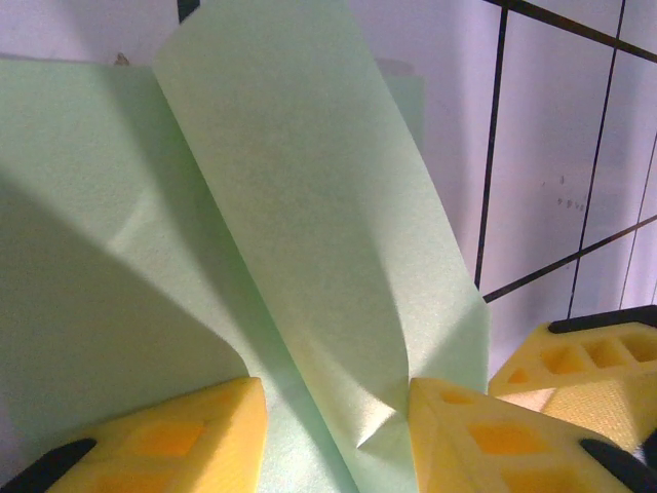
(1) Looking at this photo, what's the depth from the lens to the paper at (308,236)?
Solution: About 3.1 in
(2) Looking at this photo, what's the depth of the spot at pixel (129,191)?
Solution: About 2.6 in
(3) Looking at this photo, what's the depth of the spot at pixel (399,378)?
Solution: About 3.6 in
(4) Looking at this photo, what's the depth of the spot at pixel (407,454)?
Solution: About 4.0 in
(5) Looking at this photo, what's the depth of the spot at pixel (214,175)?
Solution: About 2.8 in
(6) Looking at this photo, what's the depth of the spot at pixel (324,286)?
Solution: About 3.2 in
